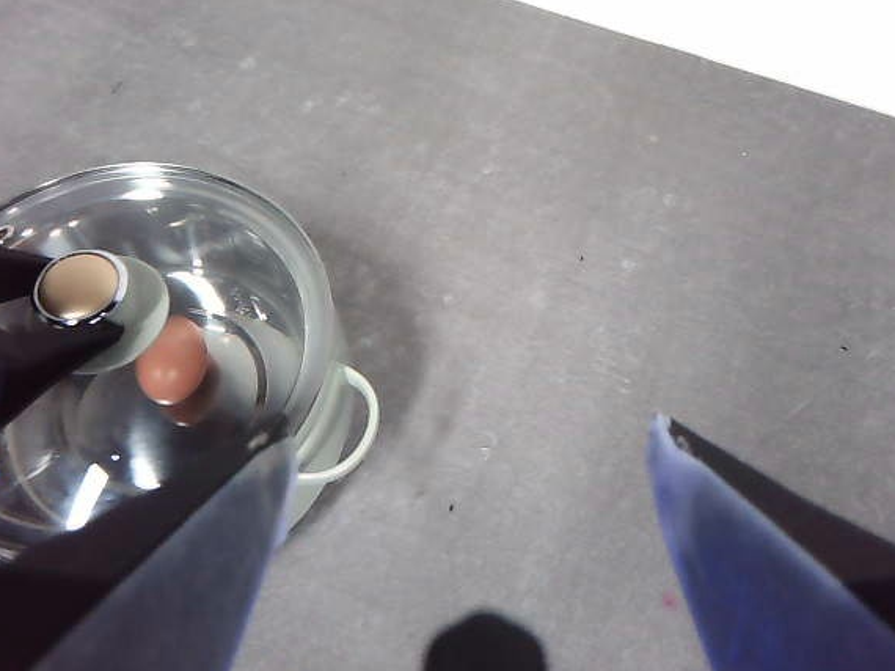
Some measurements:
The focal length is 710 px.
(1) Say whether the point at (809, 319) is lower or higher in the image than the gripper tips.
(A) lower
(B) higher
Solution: (B) higher
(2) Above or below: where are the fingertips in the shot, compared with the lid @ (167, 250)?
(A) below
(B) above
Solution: (A) below
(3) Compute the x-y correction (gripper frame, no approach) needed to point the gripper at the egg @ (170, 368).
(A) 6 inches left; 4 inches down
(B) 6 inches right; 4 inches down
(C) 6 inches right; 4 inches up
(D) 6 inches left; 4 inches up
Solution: (A) 6 inches left; 4 inches down
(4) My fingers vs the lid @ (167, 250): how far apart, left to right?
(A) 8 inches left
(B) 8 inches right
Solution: (A) 8 inches left
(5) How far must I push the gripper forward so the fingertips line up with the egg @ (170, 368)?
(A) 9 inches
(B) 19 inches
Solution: (A) 9 inches
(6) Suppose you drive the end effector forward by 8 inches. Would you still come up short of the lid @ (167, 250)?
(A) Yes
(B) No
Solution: (A) Yes
